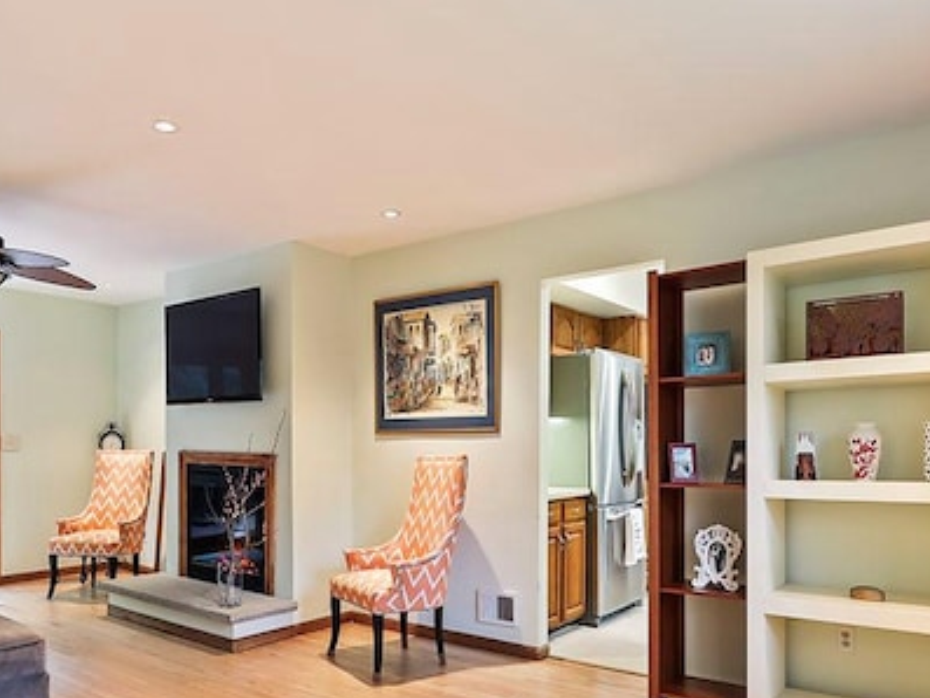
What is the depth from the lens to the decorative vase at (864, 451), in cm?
302.9
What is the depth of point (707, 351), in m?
3.420
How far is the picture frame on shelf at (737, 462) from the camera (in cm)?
334.0
